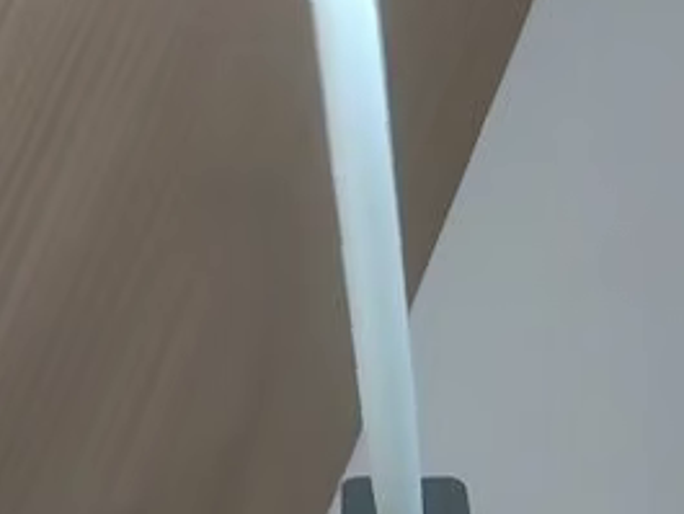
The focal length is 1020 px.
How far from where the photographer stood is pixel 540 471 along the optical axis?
74.7cm

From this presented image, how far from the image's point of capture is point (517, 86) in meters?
0.837

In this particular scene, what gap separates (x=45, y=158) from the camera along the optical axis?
41.1 cm

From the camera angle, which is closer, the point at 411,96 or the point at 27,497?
the point at 27,497

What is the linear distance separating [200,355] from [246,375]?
58 mm

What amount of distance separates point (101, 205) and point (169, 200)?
0.156 ft

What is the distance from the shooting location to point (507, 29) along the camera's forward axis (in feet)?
2.687

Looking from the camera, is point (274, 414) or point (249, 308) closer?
point (249, 308)

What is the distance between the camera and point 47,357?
1.469 ft

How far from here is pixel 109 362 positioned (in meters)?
0.487

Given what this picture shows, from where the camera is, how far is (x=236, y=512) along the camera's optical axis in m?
0.660

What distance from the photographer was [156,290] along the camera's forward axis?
1.653 ft

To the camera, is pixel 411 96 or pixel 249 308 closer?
pixel 249 308

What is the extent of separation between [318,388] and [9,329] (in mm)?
322

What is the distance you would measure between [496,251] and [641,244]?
0.367 ft

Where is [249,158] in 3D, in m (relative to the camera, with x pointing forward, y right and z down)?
(0.542, -0.049, -0.052)

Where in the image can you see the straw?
(362, 238)

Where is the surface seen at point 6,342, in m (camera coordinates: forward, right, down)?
(0.422, -0.139, 0.035)
